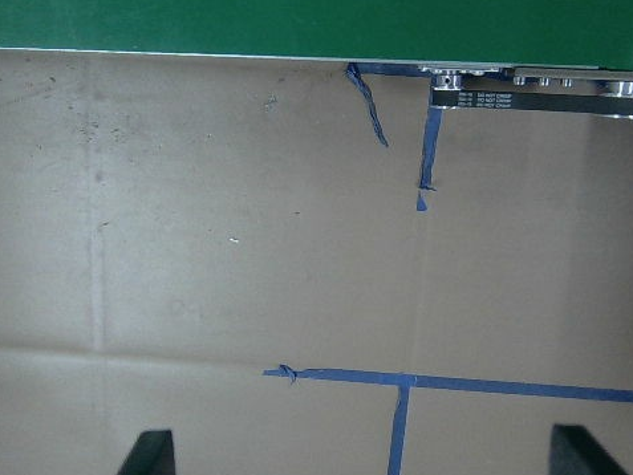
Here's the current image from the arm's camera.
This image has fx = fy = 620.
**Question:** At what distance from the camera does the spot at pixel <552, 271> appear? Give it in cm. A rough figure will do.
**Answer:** approx. 47 centimeters

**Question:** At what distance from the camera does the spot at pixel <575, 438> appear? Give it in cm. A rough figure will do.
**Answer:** approx. 14 centimeters

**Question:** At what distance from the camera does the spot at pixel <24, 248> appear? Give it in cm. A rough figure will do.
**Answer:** approx. 48 centimeters

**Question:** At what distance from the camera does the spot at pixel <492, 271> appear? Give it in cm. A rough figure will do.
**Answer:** approx. 47 centimeters

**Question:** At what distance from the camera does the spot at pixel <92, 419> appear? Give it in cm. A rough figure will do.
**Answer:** approx. 51 centimeters

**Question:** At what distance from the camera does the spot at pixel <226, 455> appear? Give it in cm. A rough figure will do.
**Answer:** approx. 52 centimeters

